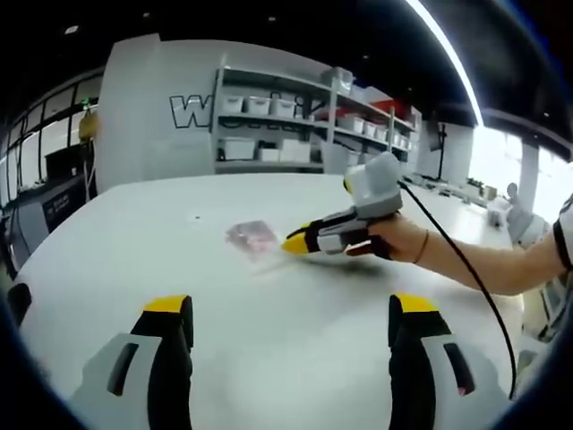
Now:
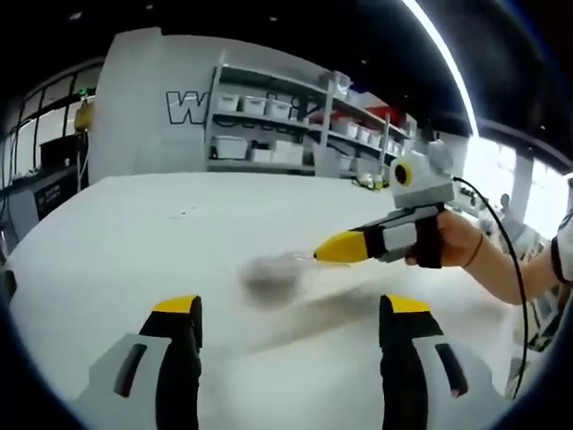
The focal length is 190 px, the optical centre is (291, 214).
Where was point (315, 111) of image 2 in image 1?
[320, 108]
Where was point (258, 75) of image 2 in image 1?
[261, 75]
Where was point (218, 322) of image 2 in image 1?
[242, 324]
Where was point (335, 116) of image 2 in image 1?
[340, 112]
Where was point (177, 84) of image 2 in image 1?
[180, 89]
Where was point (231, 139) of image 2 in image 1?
[238, 140]
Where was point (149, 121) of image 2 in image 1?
[154, 126]
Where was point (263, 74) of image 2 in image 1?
[266, 74]
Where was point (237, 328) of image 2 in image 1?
[261, 328]
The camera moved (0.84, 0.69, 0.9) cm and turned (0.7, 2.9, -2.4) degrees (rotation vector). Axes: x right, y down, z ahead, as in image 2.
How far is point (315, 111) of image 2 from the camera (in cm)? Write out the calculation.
In image 1: (320, 108)
Lens distortion: too large to triangulate
Depth ≈ 220.9 cm
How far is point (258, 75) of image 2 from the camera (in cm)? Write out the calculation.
In image 1: (261, 75)
Lens distortion: too large to triangulate
Depth ≈ 153.8 cm
